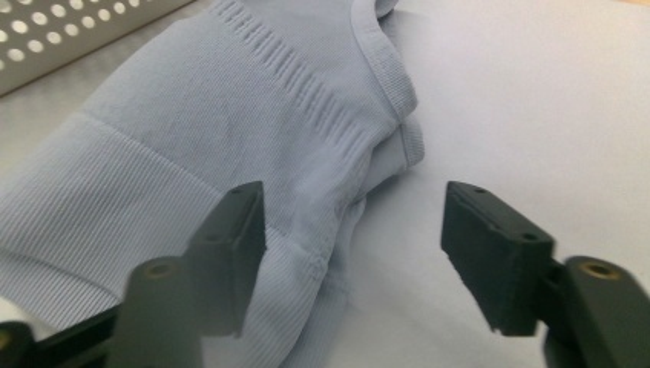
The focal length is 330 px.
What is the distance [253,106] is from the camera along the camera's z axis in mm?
124

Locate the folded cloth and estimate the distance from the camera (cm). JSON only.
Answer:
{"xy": [190, 154], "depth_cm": 11.3}

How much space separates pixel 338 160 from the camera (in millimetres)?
119

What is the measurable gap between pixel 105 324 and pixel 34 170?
6.3 cm

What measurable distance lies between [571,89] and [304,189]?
194 mm

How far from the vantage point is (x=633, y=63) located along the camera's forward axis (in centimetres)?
21.5

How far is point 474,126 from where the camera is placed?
196 mm

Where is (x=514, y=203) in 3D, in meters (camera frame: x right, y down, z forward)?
(0.093, 0.010, 0.162)

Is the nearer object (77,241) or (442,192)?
(77,241)

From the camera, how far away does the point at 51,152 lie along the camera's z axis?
3.86 inches

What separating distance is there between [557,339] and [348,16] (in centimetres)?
15.0

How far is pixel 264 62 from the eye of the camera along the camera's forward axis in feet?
0.422

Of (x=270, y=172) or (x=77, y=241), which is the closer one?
(x=77, y=241)

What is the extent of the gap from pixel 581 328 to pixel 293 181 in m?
0.089

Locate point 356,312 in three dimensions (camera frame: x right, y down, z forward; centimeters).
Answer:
(1.3, 5.3, 13.6)

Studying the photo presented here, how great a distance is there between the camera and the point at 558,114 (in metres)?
0.195

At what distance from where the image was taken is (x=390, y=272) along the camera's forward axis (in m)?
0.147

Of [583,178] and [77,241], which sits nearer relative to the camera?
[77,241]
